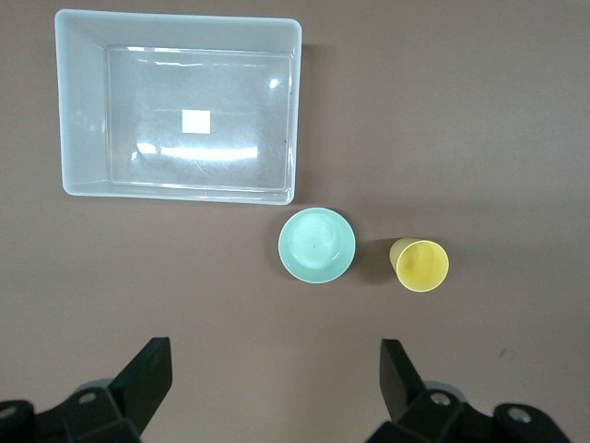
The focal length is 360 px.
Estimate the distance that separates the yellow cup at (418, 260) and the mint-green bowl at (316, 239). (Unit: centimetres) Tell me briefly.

My estimate is 17.0 cm.

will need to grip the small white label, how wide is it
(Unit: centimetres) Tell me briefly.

About 4.4 cm.

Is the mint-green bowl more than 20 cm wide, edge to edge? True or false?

false

